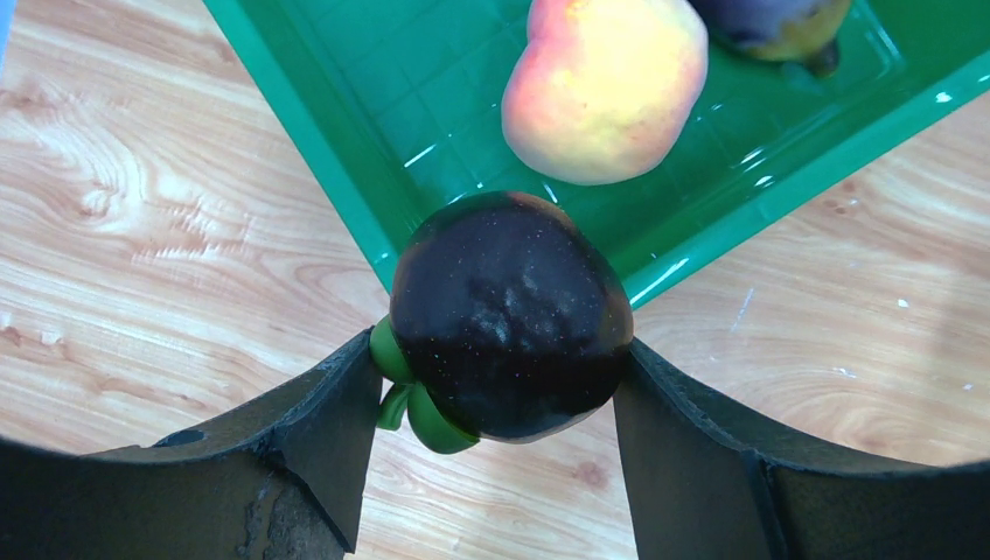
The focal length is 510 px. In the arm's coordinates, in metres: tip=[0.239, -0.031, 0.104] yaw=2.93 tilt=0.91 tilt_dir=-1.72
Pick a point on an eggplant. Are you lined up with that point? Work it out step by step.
Eggplant: pixel (510, 317)
Going straight down, the gripper lands at: (499, 343)
Error right in the image ≈ 0.006 m
Error up in the image ≈ 0.010 m
Image right, in the arm's axes = (cos(yaw), sin(yaw)) = (cos(2.93), sin(2.93)) = (-0.978, 0.210)
Image up, in the arm's axes = (-sin(yaw), cos(yaw)) = (-0.210, -0.978)
Move = error right · image right + error up · image up = 0.006 · (-0.978, 0.210) + 0.010 · (-0.210, -0.978) = (-0.008, -0.009) m
Goal = tip + move = (0.239, -0.031) + (-0.008, -0.009) = (0.231, -0.040) m
Length of the move = √((-0.008)² + (-0.009)²) = 0.012 m
Lined up (within 0.02 m)? 0.012 < 0.02, so yes
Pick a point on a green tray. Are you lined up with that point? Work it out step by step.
Green tray: pixel (380, 72)
Going straight down, the gripper lands at: (499, 343)
Error right in the image ≈ -0.064 m
Error up in the image ≈ 0.118 m
Image right, in the arm's axes = (cos(yaw), sin(yaw)) = (cos(2.93), sin(2.93)) = (-0.978, 0.210)
Image up, in the arm's axes = (-sin(yaw), cos(yaw)) = (-0.210, -0.978)
Move = error right · image right + error up · image up = -0.064 · (-0.978, 0.210) + 0.118 · (-0.210, -0.978) = (0.038, -0.129) m
Goal = tip + move = (0.239, -0.031) + (0.038, -0.129) = (0.277, -0.160) m
Length of the move = √(0.038² + (-0.129)²) = 0.134 m
Lined up (within 0.02 m)? 0.134 ≥ 0.02, so no
